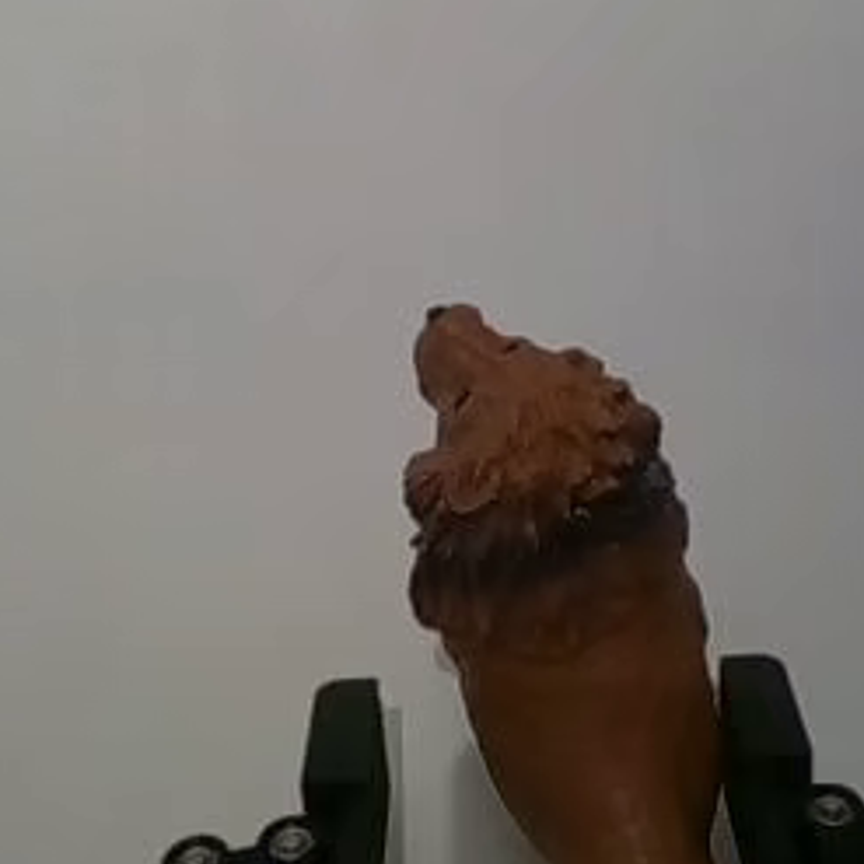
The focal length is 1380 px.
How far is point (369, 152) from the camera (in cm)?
24.5
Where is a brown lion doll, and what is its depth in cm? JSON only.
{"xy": [554, 585], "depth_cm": 15.0}
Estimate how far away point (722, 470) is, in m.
0.217
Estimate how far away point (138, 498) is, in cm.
22.1
